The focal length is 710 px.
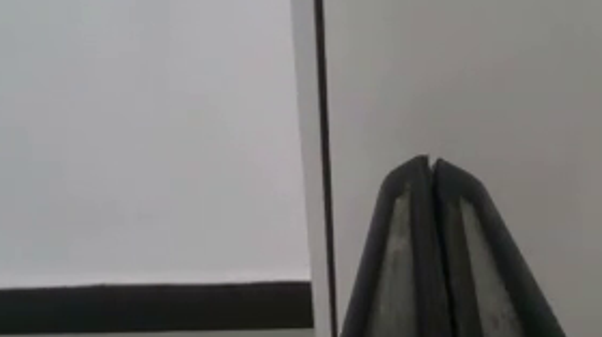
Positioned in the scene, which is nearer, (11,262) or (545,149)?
(545,149)

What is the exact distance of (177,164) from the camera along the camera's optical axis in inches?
25.08

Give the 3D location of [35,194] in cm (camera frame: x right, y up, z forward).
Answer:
(-23.7, -2.5, 66.4)

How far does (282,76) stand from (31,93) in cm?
20.7

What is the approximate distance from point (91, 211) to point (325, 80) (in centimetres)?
44.9

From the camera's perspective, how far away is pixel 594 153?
0.989ft

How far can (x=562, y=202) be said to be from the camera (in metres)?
0.318

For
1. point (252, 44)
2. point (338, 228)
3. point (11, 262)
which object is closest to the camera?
point (338, 228)

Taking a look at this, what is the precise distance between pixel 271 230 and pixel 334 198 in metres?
0.369

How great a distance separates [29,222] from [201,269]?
0.535ft

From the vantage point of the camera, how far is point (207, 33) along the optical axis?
56.5 centimetres

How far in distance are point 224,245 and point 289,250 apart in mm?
62

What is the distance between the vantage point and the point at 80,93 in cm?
60.3

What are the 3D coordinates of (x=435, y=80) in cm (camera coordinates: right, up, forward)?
(5.4, 3.5, 28.0)

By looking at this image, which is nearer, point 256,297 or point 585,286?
point 585,286

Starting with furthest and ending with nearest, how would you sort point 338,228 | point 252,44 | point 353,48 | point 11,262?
point 11,262
point 252,44
point 338,228
point 353,48

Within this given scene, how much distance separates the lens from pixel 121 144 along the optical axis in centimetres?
63.0

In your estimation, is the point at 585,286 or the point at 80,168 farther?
the point at 80,168

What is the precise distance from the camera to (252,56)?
1.880 feet

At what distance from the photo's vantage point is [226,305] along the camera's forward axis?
0.724 m

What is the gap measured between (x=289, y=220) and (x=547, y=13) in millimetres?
431

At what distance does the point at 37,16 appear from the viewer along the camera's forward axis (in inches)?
22.31

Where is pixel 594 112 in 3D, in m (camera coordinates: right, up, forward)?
(0.124, 0.024, 0.289)
